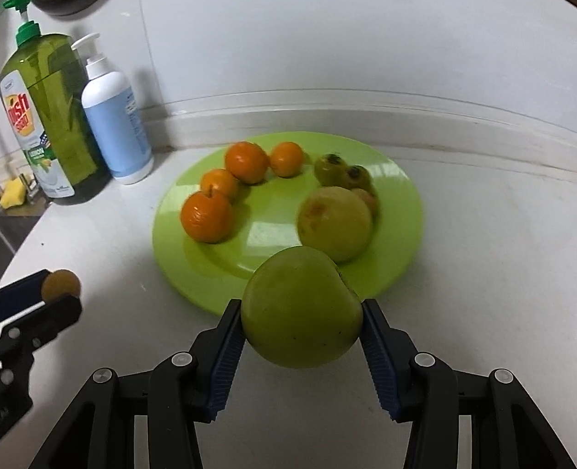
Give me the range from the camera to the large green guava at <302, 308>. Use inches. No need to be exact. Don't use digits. four inches
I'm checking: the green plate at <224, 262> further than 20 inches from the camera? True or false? false
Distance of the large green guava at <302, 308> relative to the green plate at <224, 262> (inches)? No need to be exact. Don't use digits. five inches
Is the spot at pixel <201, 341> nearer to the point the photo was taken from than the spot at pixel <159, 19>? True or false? true
